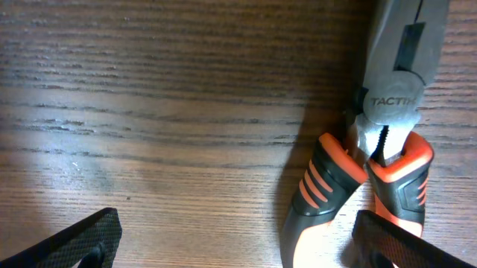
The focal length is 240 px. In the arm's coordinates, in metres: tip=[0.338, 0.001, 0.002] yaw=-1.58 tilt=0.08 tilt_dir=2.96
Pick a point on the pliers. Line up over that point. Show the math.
Pliers: at (383, 153)
Going straight down, the gripper lands at: (236, 198)
Gap right in the picture ≈ 0.046 m
Gap up in the picture ≈ 0.034 m
Picture right, in the arm's axes = (cos(yaw), sin(yaw)) = (cos(-1.58), sin(-1.58)) = (-0.009, -1.000)
Picture up, in the arm's axes = (-sin(yaw), cos(yaw)) = (1.000, -0.009)
Move = gap right × picture right + gap up × picture up = 0.046 × (-0.009, -1.000) + 0.034 × (1.000, -0.009) = (0.034, -0.046) m
Goal = tip + move = (0.338, 0.001) + (0.034, -0.046) = (0.372, -0.045) m
Length of the move = √(0.034² + (-0.046)²) = 0.057 m
Lined up already (within 0.02 m)? 0.057 ≥ 0.02, so no
